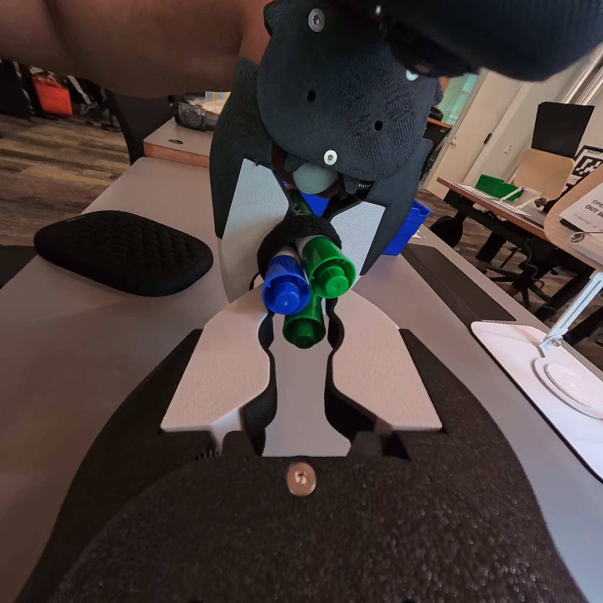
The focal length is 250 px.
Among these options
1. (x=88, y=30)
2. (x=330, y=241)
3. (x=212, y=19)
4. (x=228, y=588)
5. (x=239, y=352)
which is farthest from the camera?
(x=88, y=30)

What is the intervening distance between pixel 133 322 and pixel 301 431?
0.621ft

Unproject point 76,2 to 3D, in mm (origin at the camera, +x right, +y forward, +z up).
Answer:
(-160, 180, 213)

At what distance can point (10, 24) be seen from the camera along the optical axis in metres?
0.20

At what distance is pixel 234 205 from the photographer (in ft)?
0.40

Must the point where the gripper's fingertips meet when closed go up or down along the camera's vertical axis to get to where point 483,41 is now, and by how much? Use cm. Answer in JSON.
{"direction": "up", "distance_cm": 3.2}

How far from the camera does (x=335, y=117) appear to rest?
0.10 meters

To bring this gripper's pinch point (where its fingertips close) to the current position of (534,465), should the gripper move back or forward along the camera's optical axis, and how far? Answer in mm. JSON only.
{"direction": "forward", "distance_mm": 91}

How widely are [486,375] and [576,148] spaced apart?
188.8 centimetres

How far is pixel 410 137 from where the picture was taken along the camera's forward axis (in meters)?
0.11

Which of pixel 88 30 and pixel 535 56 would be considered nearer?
pixel 535 56

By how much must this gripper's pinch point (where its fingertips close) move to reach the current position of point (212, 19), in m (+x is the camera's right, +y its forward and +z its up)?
(-0.056, 0.015, 0.169)

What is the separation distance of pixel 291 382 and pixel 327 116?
0.672 ft

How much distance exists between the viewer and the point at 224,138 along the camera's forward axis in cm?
10.8

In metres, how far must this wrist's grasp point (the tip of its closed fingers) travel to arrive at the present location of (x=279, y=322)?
0.16

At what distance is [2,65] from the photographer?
2.52m

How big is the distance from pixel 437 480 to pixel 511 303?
22.93 inches

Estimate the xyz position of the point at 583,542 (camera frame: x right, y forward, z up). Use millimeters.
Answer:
(218, 195, -186)

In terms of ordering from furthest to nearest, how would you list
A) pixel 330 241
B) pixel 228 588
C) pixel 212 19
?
pixel 212 19
pixel 330 241
pixel 228 588

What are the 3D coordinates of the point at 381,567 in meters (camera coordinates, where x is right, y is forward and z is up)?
(0.012, 0.039, -0.041)

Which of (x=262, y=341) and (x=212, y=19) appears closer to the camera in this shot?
(x=262, y=341)

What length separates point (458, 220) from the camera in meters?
2.27

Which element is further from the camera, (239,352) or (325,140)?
(325,140)

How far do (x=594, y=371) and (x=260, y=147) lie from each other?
55.6 centimetres

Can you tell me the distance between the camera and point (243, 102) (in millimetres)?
102

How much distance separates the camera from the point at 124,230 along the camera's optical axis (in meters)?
0.33

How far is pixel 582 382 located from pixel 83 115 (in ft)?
17.15
